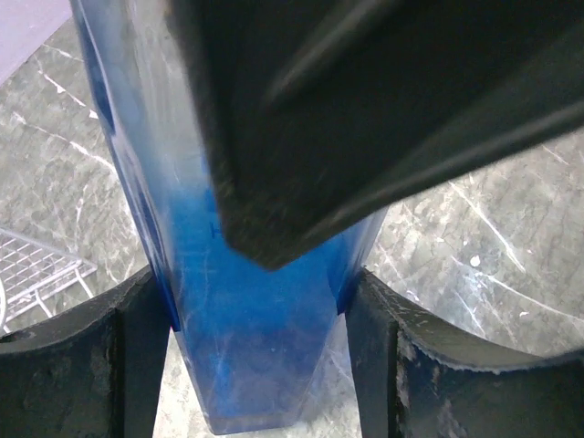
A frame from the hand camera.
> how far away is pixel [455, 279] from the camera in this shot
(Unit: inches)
Maybe 11.6 inches.
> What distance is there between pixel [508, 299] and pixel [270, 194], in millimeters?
Just about 276 millimeters.
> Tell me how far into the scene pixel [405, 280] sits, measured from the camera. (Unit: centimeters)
Around 30.1 centimeters.
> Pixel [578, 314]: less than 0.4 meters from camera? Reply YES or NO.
YES
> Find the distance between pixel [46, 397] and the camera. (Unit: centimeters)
Roughly 6.0 centimeters.
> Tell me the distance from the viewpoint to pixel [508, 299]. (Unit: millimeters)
Looks like 281 millimeters.
